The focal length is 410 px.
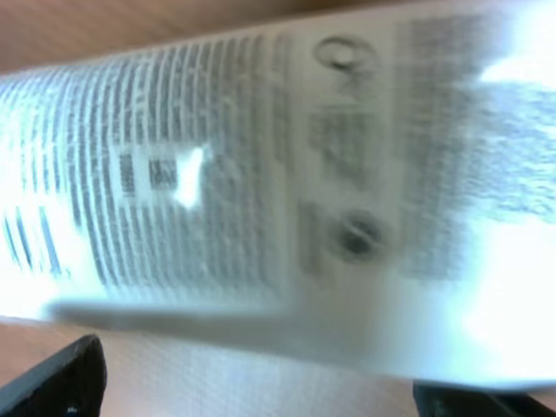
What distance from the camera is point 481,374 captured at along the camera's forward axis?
6.7 centimetres

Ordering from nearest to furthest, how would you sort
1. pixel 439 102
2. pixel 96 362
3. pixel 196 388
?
pixel 439 102 → pixel 96 362 → pixel 196 388

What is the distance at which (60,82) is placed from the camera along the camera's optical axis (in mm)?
77

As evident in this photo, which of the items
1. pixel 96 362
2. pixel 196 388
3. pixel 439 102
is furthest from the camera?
pixel 196 388

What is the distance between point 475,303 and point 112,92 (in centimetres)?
7.0

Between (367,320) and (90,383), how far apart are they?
61mm

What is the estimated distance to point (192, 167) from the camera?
0.067 m

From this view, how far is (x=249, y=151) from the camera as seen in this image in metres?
0.065

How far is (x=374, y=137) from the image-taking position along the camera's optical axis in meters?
0.061

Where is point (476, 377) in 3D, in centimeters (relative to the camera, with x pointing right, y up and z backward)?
(3.2, -2.7, -6.7)

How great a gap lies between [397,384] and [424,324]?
5.5 cm

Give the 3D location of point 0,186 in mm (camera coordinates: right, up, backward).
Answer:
(-54, 4, -76)

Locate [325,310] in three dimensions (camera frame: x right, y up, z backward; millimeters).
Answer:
(8, -17, -67)

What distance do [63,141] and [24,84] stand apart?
0.021 meters

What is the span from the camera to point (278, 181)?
0.210 ft

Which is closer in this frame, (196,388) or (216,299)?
(216,299)

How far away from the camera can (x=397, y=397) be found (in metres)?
0.112

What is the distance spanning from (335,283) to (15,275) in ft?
0.212

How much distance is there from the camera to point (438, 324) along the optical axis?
0.065 m

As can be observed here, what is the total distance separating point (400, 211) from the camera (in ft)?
0.203

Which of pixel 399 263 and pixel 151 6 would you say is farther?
pixel 151 6

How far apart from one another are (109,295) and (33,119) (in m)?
0.037
